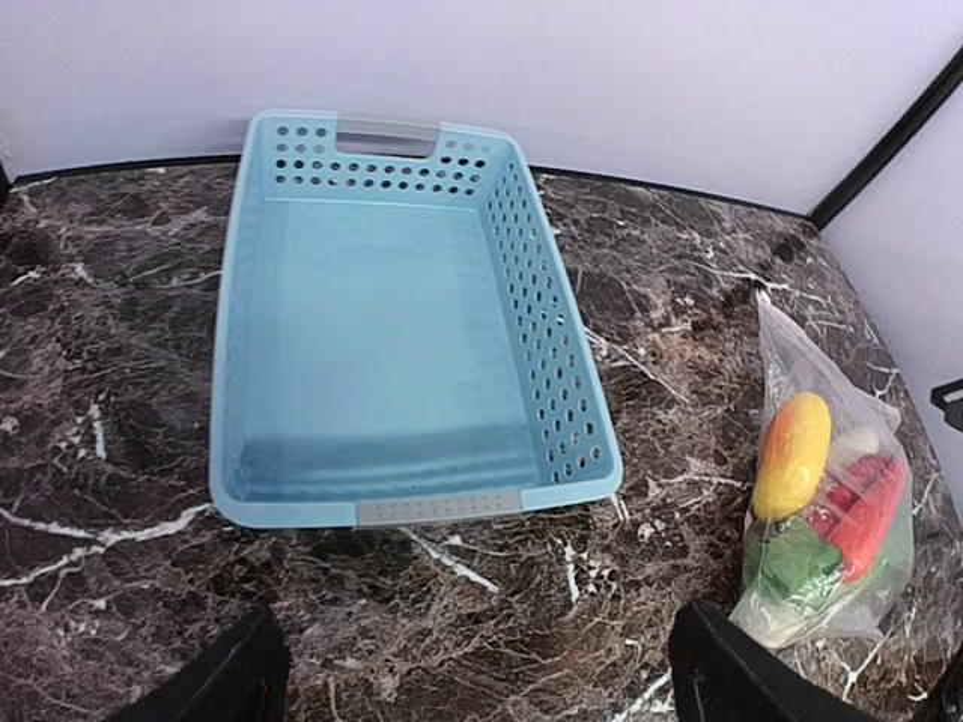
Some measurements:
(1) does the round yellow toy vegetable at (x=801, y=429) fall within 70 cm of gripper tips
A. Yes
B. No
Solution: A. Yes
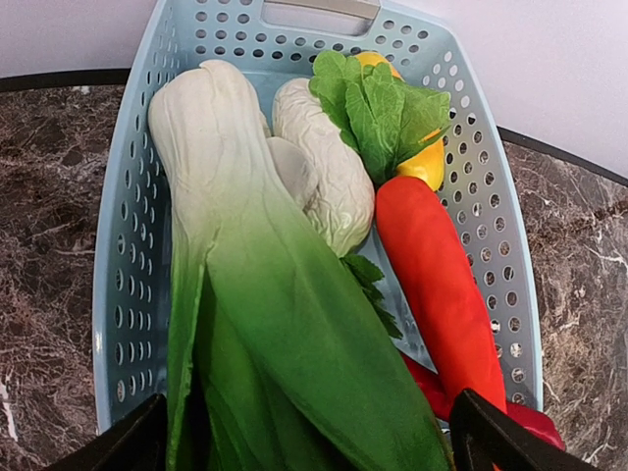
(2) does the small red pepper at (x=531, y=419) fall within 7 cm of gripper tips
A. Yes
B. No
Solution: B. No
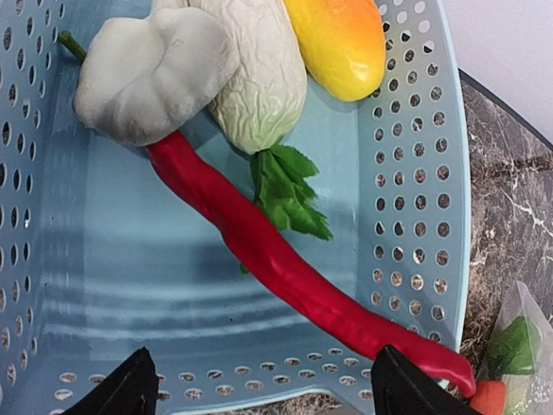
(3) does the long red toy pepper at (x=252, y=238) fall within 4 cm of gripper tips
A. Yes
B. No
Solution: B. No
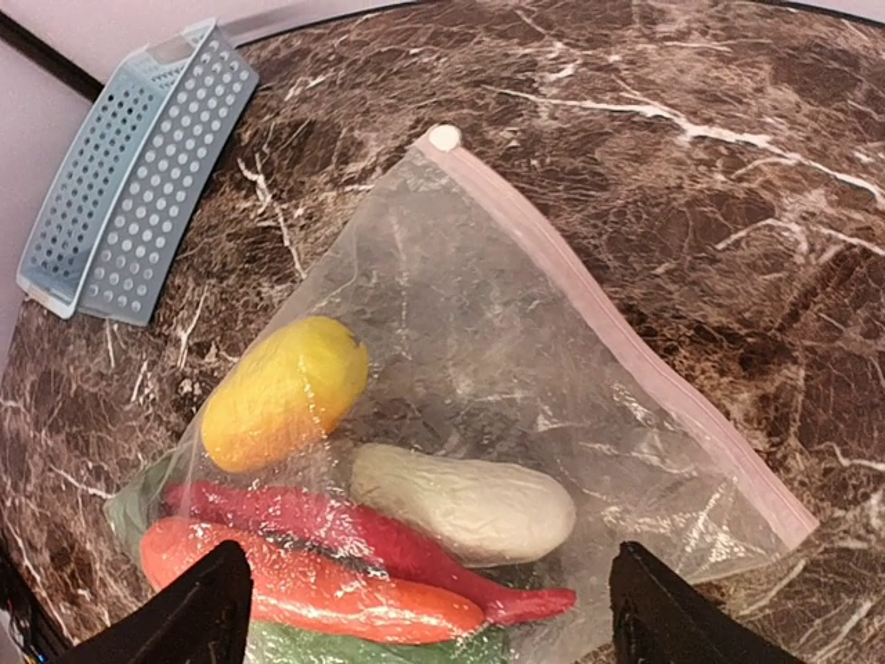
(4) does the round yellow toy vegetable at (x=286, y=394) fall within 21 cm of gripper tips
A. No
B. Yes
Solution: B. Yes
